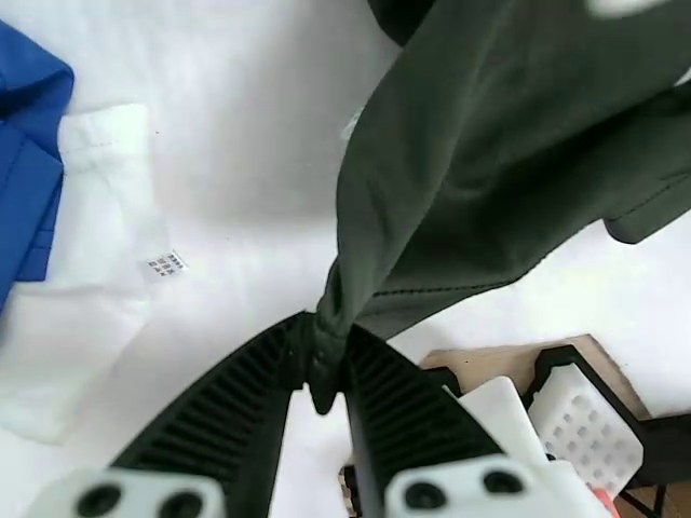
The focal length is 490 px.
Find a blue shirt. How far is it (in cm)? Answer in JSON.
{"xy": [27, 120], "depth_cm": 15.6}
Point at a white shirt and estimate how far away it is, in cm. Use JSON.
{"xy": [92, 260], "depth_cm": 17.1}
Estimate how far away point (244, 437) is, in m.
0.089
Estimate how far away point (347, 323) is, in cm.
12.2
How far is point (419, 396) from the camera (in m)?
0.099
